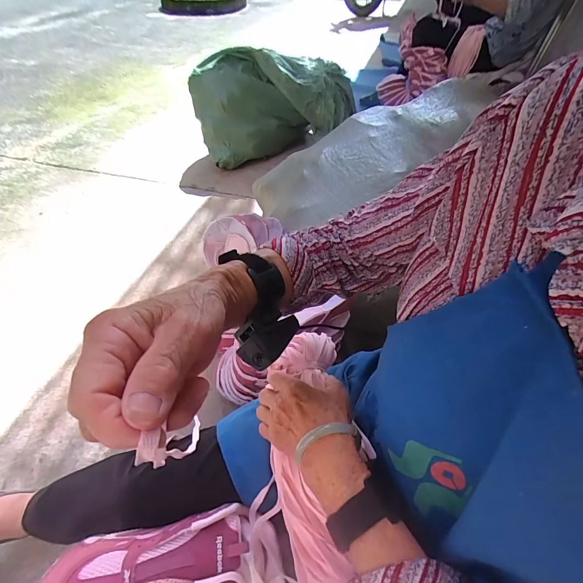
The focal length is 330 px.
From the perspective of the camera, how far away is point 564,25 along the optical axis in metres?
1.29

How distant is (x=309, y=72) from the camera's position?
60.04 inches

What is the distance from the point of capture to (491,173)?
0.742 ft

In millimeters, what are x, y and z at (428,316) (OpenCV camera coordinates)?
(111, 20, 265)

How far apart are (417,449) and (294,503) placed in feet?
0.47

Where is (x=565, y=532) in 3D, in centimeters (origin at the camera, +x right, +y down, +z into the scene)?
(14.4, 12.6, 17.2)

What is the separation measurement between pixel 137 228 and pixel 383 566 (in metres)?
1.52

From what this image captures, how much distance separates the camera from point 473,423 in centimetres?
23.1

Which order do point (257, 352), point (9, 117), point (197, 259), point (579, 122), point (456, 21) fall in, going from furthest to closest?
point (9, 117), point (456, 21), point (197, 259), point (257, 352), point (579, 122)

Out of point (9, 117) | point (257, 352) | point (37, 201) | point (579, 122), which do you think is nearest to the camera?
point (579, 122)

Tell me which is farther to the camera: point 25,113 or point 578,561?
point 25,113

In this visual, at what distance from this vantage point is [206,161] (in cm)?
150.8

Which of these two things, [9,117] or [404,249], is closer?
[404,249]

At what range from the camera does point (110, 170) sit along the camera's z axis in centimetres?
166.4

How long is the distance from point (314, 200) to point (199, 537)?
0.70 meters

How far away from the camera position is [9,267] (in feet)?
3.77

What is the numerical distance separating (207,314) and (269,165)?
1.57 m

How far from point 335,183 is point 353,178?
0.156 ft

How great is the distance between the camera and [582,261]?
152mm

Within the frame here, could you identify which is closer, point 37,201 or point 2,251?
point 2,251

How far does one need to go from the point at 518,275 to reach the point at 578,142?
0.275 feet

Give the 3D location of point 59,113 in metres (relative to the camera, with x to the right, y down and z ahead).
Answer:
(-1.461, -1.120, 2.059)

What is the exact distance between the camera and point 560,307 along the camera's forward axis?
0.522ft
